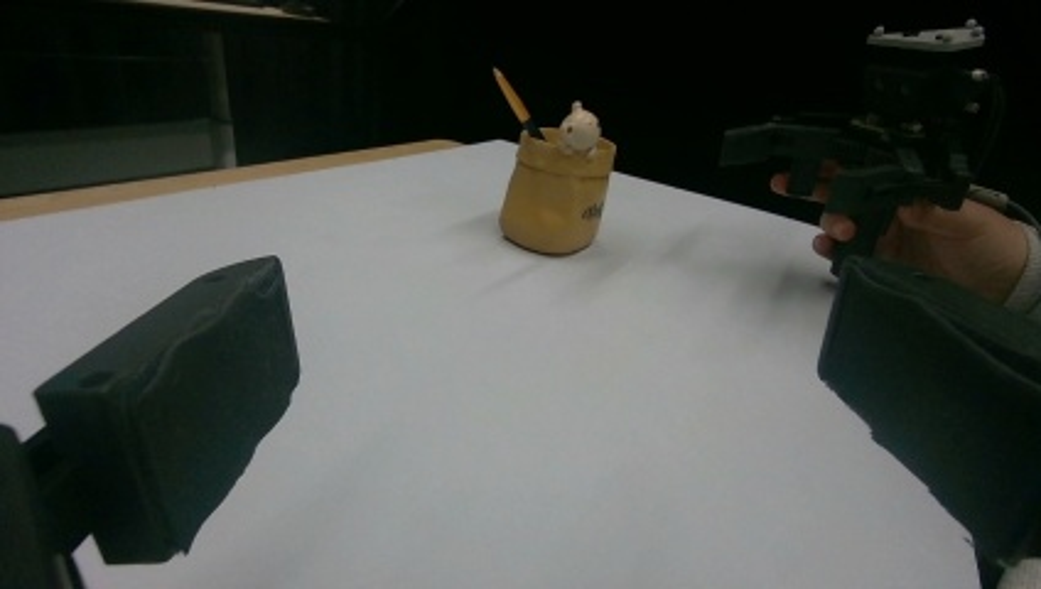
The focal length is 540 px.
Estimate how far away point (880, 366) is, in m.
0.074
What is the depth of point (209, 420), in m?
0.067
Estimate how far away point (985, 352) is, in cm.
6.2
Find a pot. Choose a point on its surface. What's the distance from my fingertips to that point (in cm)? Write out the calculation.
Where the fingertips would meet: at (568, 304), depth ≈ 11.2 cm
Pot: at (556, 192), depth ≈ 37.5 cm
Ahead = object depth − fingertip depth = 37.5 − 11.2 = 26.3 cm
Right of the fingertips ≈ 1.5 cm
Down from the fingertips ≈ -7.4 cm
Straight-line distance = √(ahead² + right² + down²) = √(26.3² + 1.5² + (-7.4)²) = 27.4 cm
